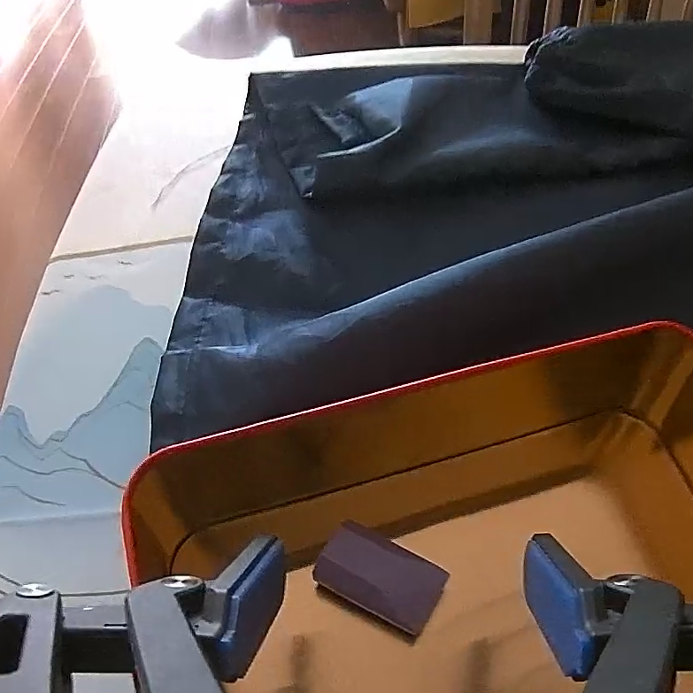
Q: What is the longest measurement of the dark purple block?
A: 3.7 cm.
Q: How wide is the dark purple block, for grasping purposes?
A: 2.3 cm.
Q: How far does the dark purple block at column 381, row 588 sit from the dark blue cloth at column 678, row 242?
A: 18.2 cm.
Q: How far is the dark blue cloth from me, looking through this camera?
A: 25.4 cm.
Q: What distance is the dark purple block from the camera at?
A: 18.4 cm.
